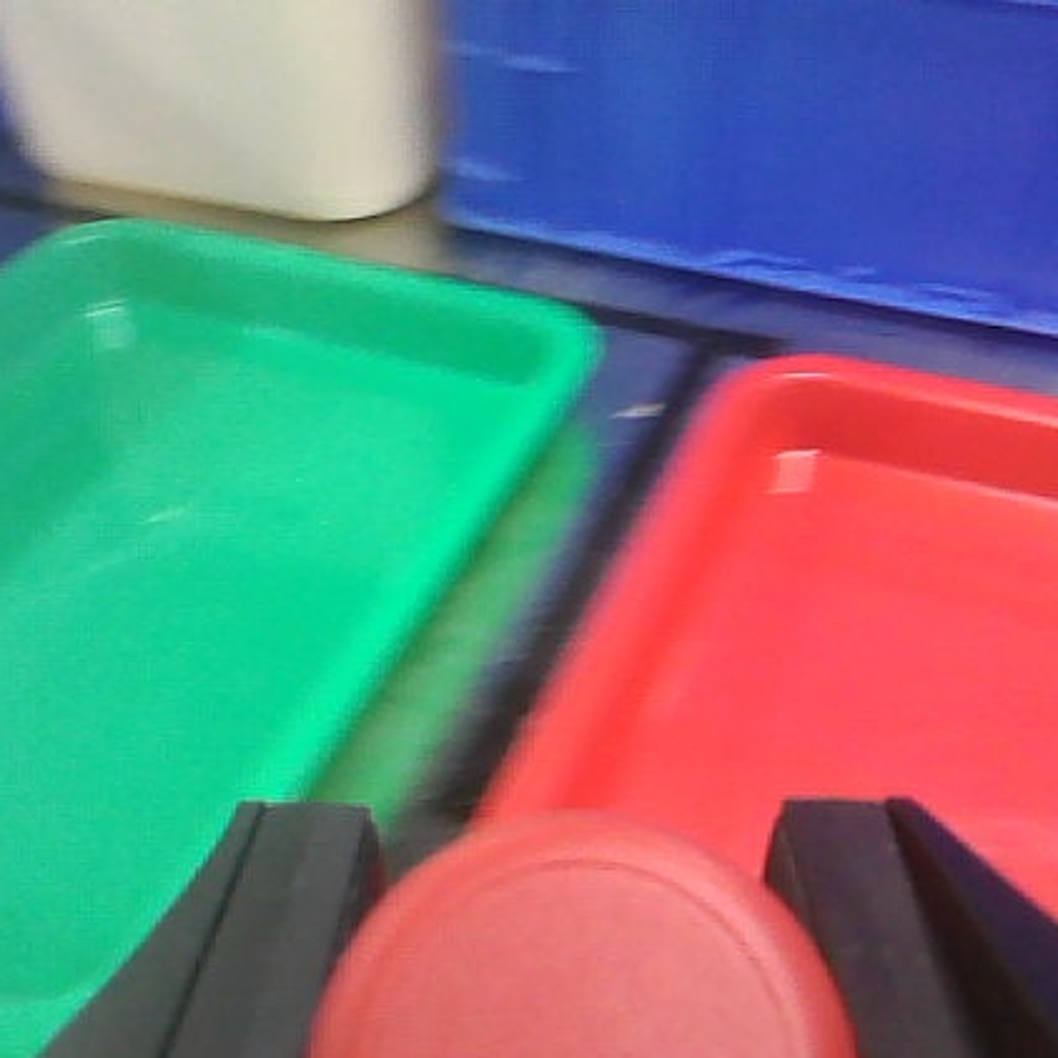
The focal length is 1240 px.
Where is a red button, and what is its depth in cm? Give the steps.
Location: (582, 1029)
Edges: (324, 1007), (841, 1007)
Size in the image = 841 - 324 = 517 px
Real size ≈ 3.5 cm
Depth = focal length * real size / size in the image = 1240 * 3.5 / 517 = 8.4 cm
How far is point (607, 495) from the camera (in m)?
0.463
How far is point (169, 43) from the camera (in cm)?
56.2
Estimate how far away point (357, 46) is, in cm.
54.5
